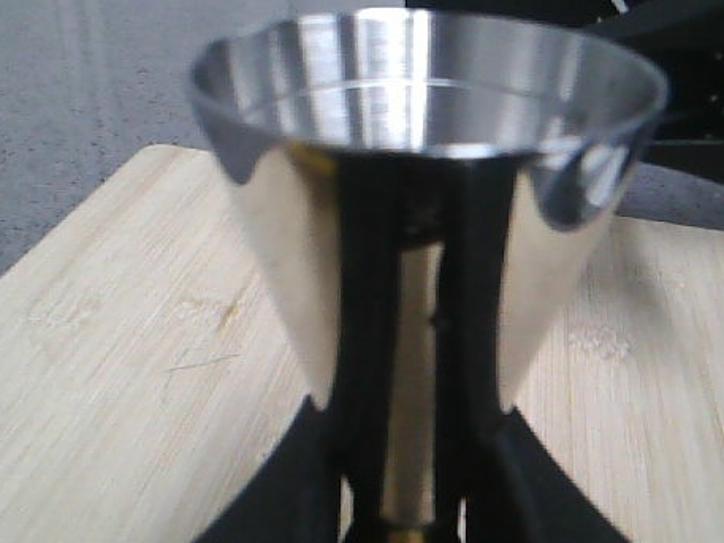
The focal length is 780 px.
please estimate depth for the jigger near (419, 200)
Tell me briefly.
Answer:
From where the picture was taken, the jigger near (419, 200) is about 0.06 metres away.
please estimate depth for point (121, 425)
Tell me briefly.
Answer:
From where the picture was taken, point (121, 425) is about 0.21 metres away.
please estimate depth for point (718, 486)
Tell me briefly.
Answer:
From where the picture was taken, point (718, 486) is about 0.20 metres away.
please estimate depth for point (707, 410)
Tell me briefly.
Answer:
From where the picture was taken, point (707, 410) is about 0.22 metres away.
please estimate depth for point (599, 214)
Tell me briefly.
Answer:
From where the picture was taken, point (599, 214) is about 0.07 metres away.
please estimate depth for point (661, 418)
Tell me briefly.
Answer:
From where the picture was taken, point (661, 418) is about 0.22 metres away.
